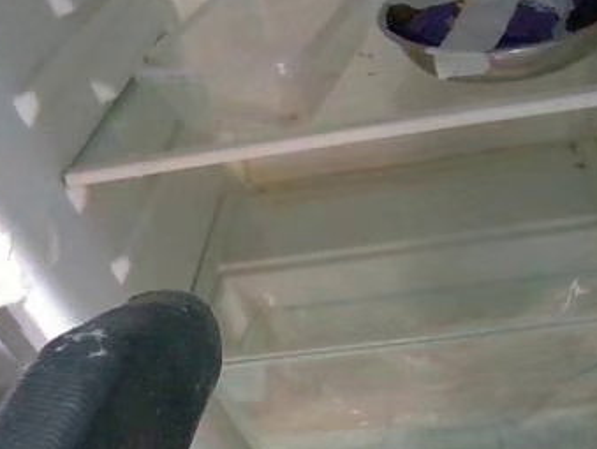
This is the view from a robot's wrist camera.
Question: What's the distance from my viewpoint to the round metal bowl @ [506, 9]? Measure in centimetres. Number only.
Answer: 42.8

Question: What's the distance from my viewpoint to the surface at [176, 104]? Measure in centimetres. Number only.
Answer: 45.7

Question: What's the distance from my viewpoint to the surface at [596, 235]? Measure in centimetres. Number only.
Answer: 57.3

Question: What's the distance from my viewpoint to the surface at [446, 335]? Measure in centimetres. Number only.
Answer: 51.6

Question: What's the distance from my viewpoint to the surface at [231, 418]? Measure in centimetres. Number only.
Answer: 62.9

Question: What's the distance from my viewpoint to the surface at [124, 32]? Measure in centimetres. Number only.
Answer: 57.2

